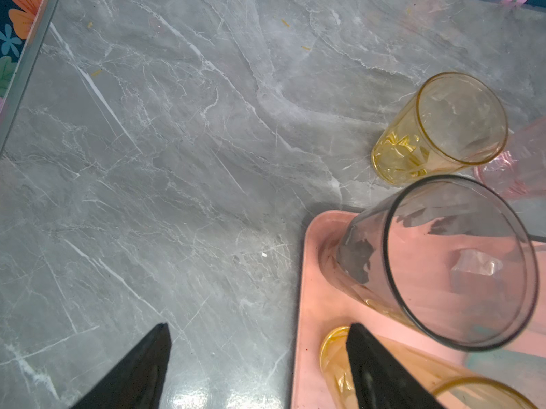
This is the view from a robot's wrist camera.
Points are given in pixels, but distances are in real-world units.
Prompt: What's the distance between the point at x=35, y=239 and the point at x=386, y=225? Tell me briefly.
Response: I get 32.1 cm.

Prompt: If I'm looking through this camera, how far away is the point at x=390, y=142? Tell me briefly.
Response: Roughly 24.5 cm.

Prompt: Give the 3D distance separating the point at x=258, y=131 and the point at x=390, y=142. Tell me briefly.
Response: Around 14.6 cm, point to point.

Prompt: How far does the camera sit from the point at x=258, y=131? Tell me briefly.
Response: The camera is 28.2 cm from the point at x=258, y=131.

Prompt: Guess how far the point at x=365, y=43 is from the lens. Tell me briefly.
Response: The camera is 33.1 cm from the point at x=365, y=43.

